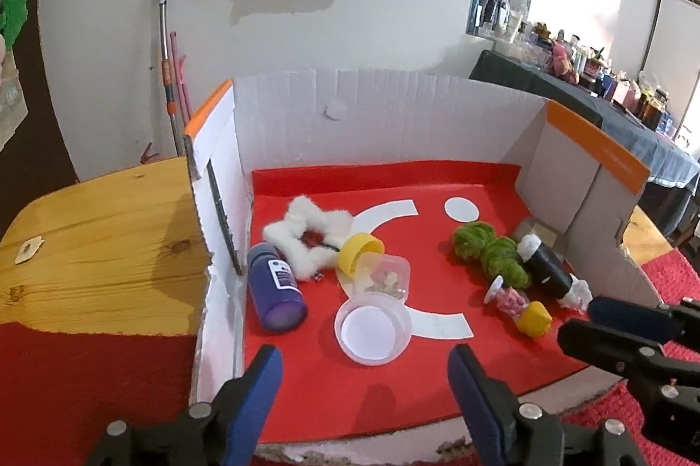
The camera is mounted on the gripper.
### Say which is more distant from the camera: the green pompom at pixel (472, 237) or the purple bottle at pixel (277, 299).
green pompom

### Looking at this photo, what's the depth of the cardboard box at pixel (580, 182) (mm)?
212

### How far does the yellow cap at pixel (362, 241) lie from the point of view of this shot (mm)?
191

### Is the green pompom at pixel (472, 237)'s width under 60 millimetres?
yep

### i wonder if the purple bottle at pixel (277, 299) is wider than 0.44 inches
yep

